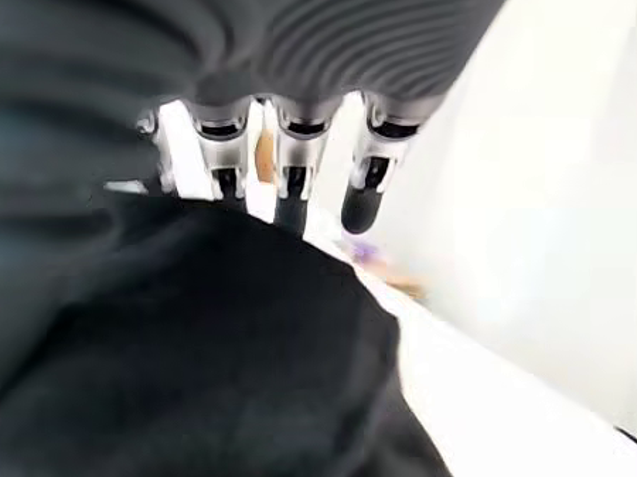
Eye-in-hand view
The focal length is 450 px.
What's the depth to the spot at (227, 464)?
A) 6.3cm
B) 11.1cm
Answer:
A
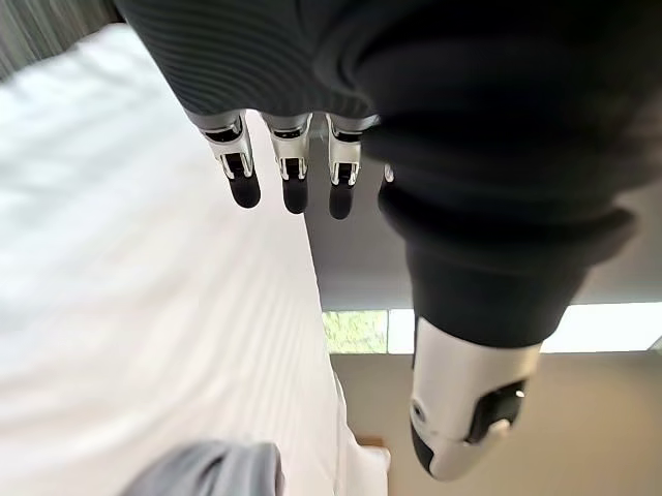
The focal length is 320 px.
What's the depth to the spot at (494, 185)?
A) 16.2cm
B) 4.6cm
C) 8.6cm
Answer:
B
